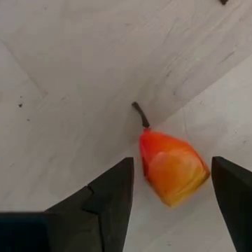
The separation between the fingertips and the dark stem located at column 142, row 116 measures 2.9 centimeters.
